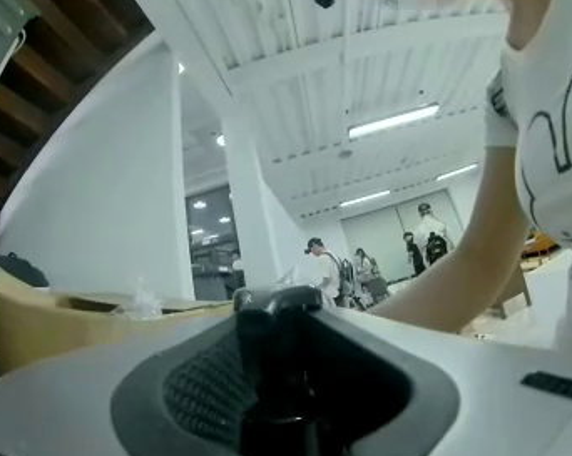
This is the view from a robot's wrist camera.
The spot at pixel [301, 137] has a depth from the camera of ten feet.
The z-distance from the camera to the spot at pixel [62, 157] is four feet.
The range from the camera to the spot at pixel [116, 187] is four feet.
